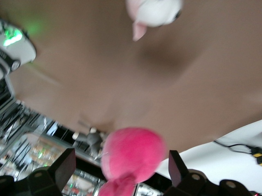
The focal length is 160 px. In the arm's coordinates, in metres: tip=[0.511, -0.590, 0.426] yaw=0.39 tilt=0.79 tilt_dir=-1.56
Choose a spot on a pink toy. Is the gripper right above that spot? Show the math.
Pink toy: pixel (131, 157)
Going straight down, the gripper lands at: (179, 18)
Gap right in the image ≈ -0.010 m
Gap up in the image ≈ -0.108 m
Image right, in the arm's axes = (cos(yaw), sin(yaw)) = (cos(0.39), sin(0.39)) = (0.925, 0.380)
Image up, in the arm's axes = (-sin(yaw), cos(yaw)) = (-0.380, 0.925)
Move = gap right × image right + gap up × image up = -0.010 × (0.925, 0.380) + (-0.108) × (-0.380, 0.925) = (0.032, -0.104) m
New position = tip + move = (0.511, -0.590) + (0.032, -0.104) = (0.543, -0.694) m
Length of the move = √(0.032² + (-0.104)²) = 0.109 m
Lined up (within 0.02 m)? 0.109 ≥ 0.02, so no
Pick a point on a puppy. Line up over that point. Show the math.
Puppy: pixel (153, 10)
Going straight down, the gripper lands at: (179, 18)
Gap right in the image ≈ -0.051 m
Gap up in the image ≈ 0.047 m
Image right, in the arm's axes = (cos(yaw), sin(yaw)) = (cos(0.39), sin(0.39)) = (0.925, 0.380)
Image up, in the arm's axes = (-sin(yaw), cos(yaw)) = (-0.380, 0.925)
Move = gap right × image right + gap up × image up = -0.051 × (0.925, 0.380) + 0.047 × (-0.380, 0.925) = (-0.065, 0.024) m
New position = tip + move = (0.511, -0.590) + (-0.065, 0.024) = (0.446, -0.566) m
Length of the move = √((-0.065)² + 0.024²) = 0.069 m
Already lined up (within 0.02 m)? 0.069 ≥ 0.02, so no
